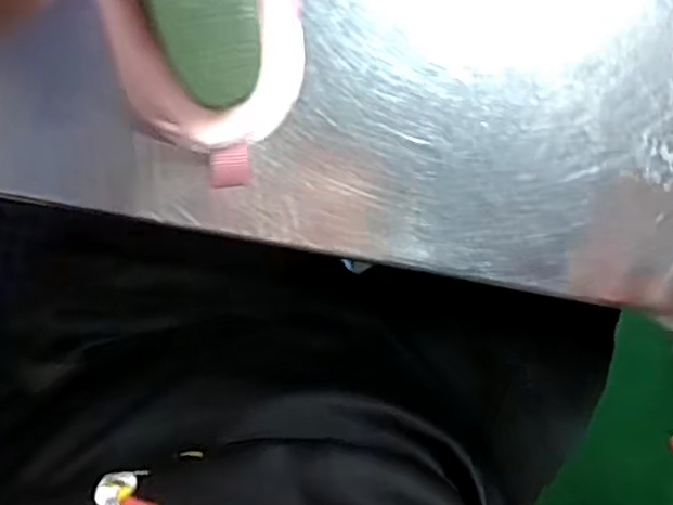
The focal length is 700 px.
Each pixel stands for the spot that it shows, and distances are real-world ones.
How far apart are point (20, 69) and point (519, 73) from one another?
25.4 cm

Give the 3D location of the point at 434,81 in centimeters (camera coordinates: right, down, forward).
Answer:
(4.5, -8.1, 32.6)

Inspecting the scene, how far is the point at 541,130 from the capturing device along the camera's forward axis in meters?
0.336

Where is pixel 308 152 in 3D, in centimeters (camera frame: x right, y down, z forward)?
(-1.4, -4.8, 32.3)

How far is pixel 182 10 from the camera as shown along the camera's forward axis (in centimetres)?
17.8

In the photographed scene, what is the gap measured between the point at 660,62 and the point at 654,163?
4.8 centimetres

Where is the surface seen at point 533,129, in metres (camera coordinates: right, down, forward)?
(0.094, -0.060, 0.336)

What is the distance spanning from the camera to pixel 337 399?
1.279 ft

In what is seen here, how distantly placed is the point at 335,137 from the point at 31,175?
0.171 meters

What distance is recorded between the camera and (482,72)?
1.075 ft

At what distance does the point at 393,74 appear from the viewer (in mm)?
322

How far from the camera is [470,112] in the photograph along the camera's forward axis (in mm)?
330

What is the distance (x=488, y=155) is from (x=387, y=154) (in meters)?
0.049

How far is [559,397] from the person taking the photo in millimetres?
563

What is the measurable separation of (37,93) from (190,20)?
221 mm

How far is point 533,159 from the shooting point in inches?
13.38

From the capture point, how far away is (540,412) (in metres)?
0.552

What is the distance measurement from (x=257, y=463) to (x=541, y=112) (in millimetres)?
207
